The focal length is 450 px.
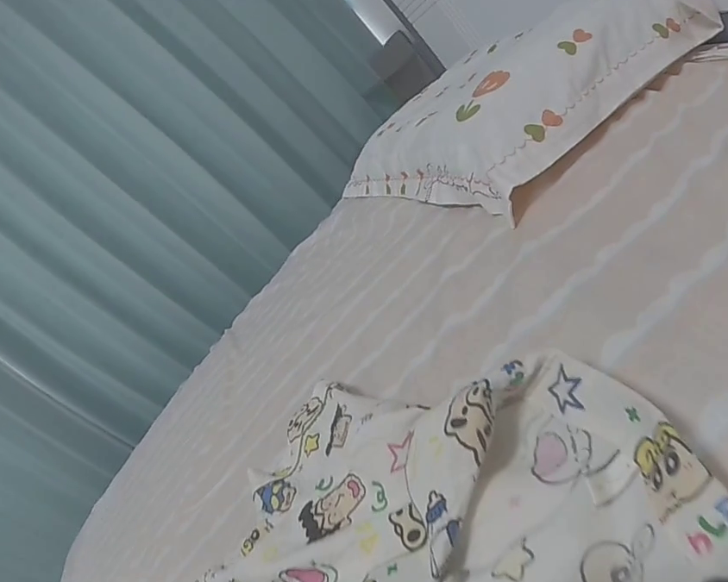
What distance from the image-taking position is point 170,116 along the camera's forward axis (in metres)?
1.451

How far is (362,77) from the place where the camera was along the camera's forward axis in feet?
5.246

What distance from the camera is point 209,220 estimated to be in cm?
154.4

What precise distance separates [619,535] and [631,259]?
0.195 m

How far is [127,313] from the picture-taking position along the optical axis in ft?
5.021

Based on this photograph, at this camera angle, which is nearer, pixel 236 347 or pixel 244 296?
pixel 236 347

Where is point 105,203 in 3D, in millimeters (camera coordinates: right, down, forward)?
(-841, -322, 1450)

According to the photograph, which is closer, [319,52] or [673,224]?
[673,224]

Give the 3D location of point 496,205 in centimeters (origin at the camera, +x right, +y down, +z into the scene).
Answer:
(13.1, -9.1, 45.5)

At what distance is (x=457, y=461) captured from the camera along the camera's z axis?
21.7 cm

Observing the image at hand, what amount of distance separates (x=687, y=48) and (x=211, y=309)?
4.933ft

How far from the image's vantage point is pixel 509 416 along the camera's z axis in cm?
23.8

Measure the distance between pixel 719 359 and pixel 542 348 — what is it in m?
0.115

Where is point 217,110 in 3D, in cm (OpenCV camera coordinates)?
(-47.9, -59.5, 148.7)

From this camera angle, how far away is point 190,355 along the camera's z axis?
1.607 meters

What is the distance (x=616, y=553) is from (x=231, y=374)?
0.828m

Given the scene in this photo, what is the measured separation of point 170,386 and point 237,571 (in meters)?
1.439

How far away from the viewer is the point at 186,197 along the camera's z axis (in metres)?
1.513

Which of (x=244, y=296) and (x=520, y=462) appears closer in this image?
(x=520, y=462)

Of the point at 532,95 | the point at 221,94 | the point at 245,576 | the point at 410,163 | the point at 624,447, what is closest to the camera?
the point at 624,447

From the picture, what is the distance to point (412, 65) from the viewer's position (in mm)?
1306

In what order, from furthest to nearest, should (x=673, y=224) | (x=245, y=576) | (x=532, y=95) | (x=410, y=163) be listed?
(x=410, y=163) → (x=532, y=95) → (x=245, y=576) → (x=673, y=224)

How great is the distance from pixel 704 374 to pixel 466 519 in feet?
0.464
